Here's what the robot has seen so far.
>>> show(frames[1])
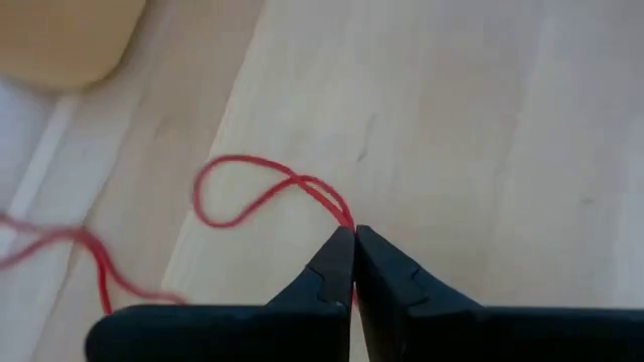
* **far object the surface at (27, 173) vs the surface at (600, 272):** The surface at (27, 173)
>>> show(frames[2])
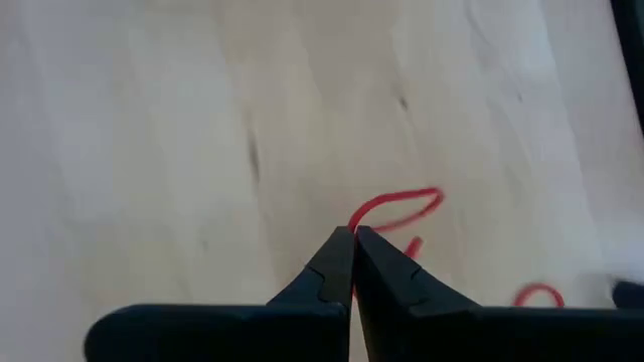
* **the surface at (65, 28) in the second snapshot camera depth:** 16.9cm
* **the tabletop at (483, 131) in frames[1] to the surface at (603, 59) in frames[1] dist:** 6.7cm
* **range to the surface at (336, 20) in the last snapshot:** 18.2cm
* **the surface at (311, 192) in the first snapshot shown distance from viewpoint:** 15.5cm
